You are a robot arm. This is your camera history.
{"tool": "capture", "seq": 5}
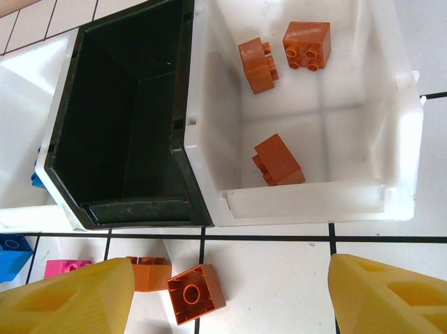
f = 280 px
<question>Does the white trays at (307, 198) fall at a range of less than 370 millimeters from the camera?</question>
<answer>Yes.</answer>
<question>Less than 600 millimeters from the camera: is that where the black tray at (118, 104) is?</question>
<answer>Yes.</answer>
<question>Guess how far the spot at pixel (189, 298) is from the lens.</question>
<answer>About 193 millimeters.</answer>
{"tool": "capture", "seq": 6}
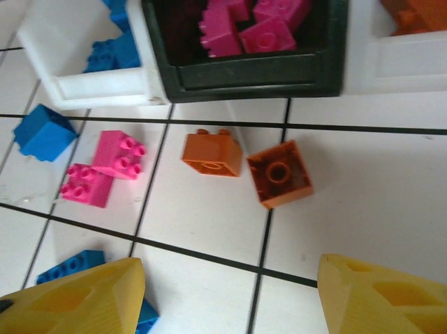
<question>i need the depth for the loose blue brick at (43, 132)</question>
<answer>About 246 millimeters.</answer>
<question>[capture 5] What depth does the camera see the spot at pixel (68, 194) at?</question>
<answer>About 214 millimeters.</answer>
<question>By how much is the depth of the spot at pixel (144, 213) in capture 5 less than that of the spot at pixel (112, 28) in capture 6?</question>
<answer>82 millimeters.</answer>
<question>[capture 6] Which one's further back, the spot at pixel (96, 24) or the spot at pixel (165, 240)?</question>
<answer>The spot at pixel (96, 24).</answer>
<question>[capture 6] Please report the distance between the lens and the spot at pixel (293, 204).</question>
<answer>About 177 millimeters.</answer>
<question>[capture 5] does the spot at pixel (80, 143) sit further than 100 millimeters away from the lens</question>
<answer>Yes.</answer>
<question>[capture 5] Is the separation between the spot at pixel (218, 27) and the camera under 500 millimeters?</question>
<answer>Yes.</answer>
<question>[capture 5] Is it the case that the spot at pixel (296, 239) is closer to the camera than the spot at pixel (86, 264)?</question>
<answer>Yes.</answer>
